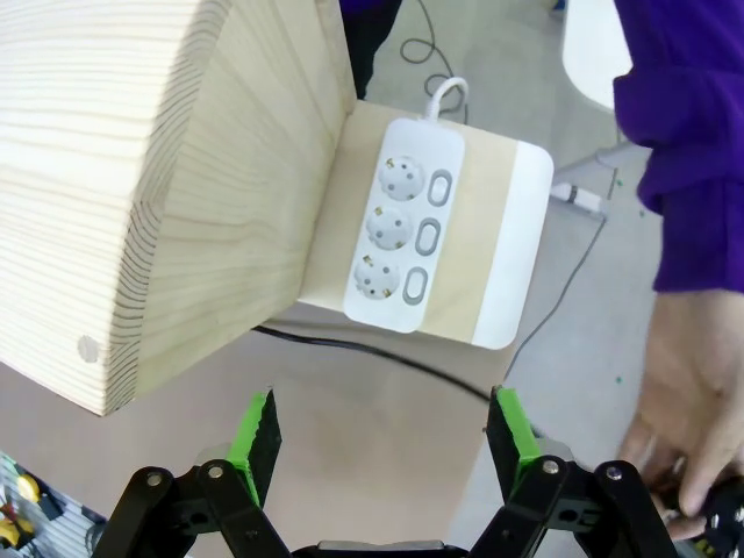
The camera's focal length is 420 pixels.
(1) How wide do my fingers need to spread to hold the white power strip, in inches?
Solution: 2.7
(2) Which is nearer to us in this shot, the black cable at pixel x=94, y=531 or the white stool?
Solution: white stool
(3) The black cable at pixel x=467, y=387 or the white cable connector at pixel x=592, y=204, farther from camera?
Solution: white cable connector
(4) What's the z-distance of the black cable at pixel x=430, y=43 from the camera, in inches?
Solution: 52.4
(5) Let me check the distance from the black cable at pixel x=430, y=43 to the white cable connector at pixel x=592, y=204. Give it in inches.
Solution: 31.7
